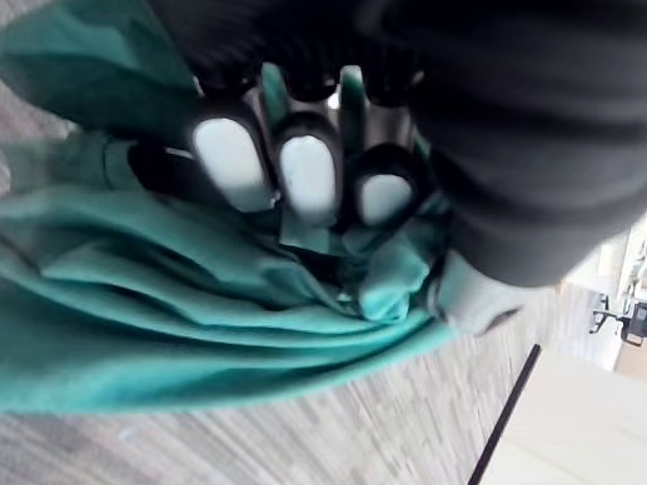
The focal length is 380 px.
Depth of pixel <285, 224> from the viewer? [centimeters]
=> 10.4 cm
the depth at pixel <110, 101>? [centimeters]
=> 16.1 cm
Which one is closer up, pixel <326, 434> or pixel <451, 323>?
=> Pixel <451, 323>
